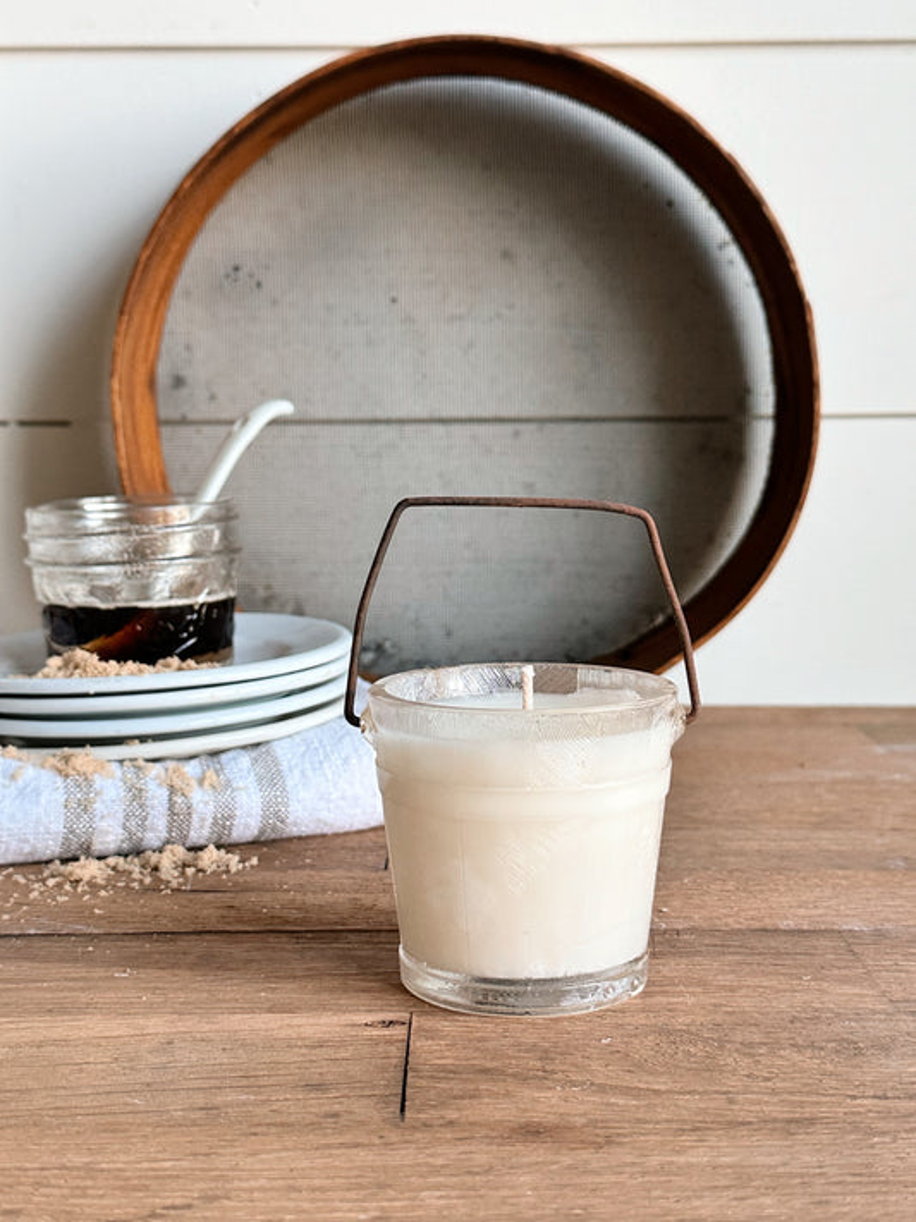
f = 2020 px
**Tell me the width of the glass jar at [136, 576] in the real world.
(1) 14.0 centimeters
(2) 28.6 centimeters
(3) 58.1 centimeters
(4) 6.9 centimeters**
4

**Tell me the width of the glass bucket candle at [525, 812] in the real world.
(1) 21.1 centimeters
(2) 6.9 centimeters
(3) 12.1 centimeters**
2

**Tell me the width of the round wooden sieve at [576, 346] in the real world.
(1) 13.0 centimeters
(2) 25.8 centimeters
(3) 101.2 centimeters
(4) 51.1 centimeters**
2

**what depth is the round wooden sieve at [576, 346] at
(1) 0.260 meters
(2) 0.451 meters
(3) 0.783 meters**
3

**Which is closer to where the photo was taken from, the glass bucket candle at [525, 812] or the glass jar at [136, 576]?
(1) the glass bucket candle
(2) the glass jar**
1

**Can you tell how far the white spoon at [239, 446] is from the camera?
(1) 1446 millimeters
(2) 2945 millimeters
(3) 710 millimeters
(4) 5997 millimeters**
3

